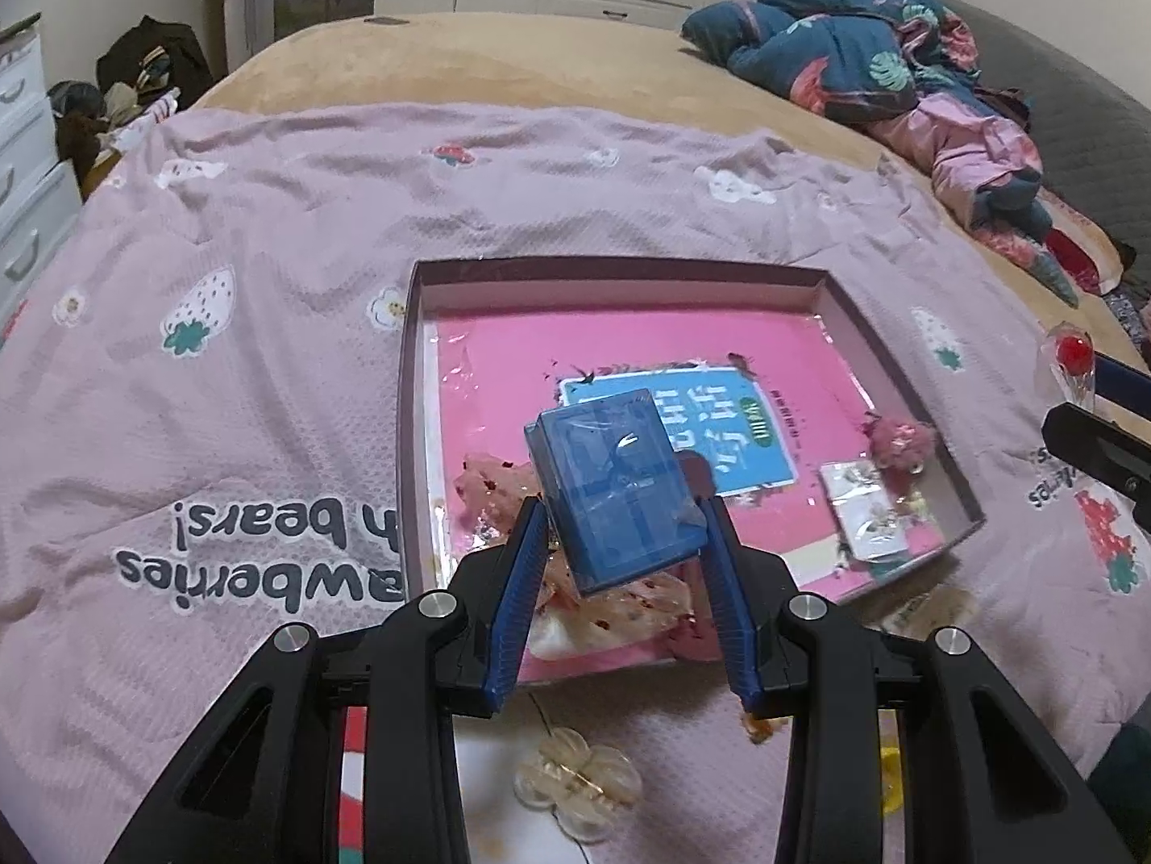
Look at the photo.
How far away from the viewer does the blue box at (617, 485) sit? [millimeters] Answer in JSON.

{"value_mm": 109}

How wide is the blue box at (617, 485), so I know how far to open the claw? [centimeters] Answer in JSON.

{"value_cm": 3.2}

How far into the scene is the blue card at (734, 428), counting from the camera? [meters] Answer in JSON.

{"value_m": 0.281}

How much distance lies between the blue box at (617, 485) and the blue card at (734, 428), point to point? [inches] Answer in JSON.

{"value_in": 7.2}

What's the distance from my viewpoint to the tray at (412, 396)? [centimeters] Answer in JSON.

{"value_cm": 22.5}

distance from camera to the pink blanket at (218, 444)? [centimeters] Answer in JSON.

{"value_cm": 19.1}

